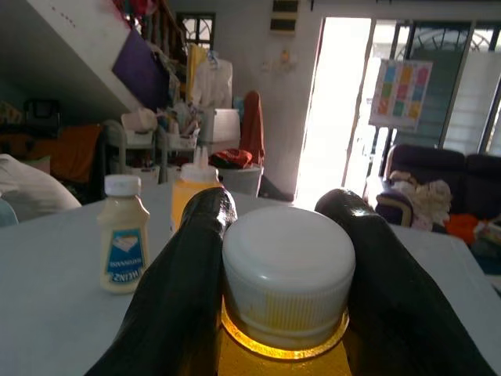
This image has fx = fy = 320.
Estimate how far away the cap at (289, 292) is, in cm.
6.8
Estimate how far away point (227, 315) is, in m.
0.07
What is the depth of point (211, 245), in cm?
6.8
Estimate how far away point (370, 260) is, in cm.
6.4
